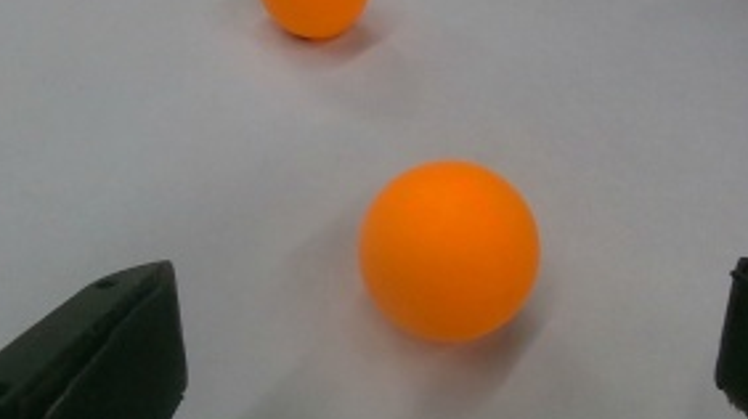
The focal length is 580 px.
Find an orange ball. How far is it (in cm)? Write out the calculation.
Pixel: (449, 253)
Opposite edges: (359, 251), (537, 251)
Apparent size = 537 − 359 = 178 px
True size ≈ 3.7 cm
Depth = focal length × true size ÷ apparent size = 580 × 3.7 ÷ 178 = 12.1 cm
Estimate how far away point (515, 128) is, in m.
0.19
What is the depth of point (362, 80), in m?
0.20
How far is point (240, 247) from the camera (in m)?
0.15
